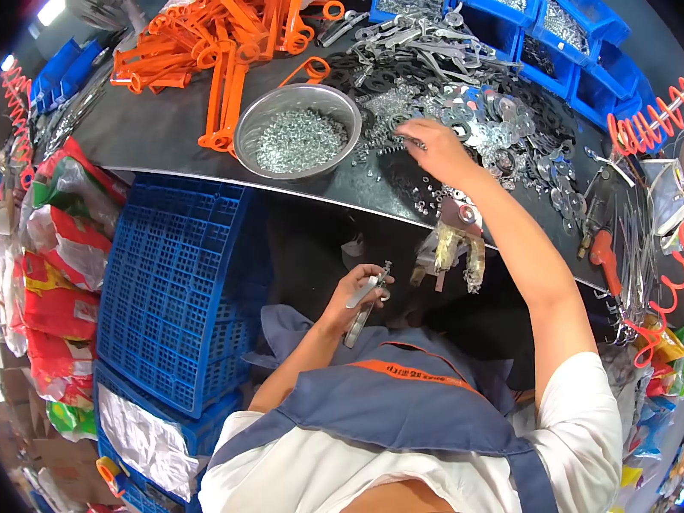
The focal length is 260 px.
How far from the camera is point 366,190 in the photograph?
0.401 meters

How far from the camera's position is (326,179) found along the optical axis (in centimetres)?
40.6

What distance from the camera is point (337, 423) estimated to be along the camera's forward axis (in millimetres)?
232

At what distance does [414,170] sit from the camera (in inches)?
16.02

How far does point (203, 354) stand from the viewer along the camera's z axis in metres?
0.528

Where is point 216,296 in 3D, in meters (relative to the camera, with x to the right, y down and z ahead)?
(-0.287, 0.088, 0.545)

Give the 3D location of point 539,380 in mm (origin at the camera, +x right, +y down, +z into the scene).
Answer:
(246, 153, 232)

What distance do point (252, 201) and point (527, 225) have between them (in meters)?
0.623

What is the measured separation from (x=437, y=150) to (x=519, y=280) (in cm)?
21.2

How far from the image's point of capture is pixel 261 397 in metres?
0.385

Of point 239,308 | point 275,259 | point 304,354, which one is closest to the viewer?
point 304,354

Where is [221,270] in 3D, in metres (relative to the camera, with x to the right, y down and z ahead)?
(-0.275, 0.029, 0.556)

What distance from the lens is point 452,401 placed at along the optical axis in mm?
250

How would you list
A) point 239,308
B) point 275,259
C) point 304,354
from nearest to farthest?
point 304,354, point 275,259, point 239,308

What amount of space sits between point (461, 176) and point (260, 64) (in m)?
0.512

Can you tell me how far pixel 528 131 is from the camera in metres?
0.400

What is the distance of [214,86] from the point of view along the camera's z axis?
1.319 ft

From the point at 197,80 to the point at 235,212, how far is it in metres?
0.361

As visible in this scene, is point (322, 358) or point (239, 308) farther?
point (239, 308)

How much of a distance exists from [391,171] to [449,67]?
0.379 m

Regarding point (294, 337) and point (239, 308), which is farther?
point (239, 308)

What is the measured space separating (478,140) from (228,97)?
46.8 cm
